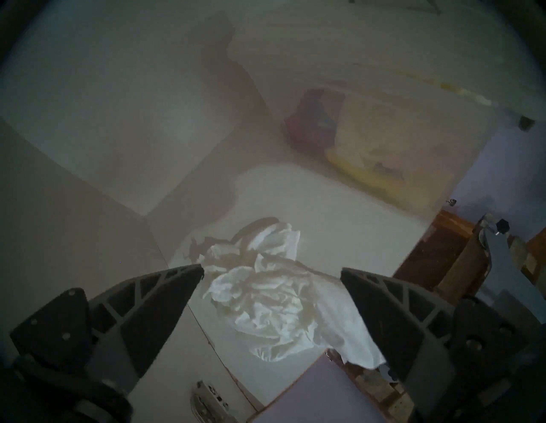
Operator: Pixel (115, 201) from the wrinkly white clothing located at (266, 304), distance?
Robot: The wrinkly white clothing located at (266, 304) lies at a distance from pixel (115, 201) of about 45.2 centimetres.
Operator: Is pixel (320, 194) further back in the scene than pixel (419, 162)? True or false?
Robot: true
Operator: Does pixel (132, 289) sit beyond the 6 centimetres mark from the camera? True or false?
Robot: true
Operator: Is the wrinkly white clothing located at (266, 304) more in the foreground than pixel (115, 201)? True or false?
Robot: true
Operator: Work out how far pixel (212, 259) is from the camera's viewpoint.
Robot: From the viewpoint of this photo, pixel (212, 259) is 35.7 centimetres away.
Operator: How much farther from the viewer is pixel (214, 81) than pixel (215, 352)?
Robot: The depth of pixel (214, 81) exceeds that of pixel (215, 352) by 15.3 centimetres.
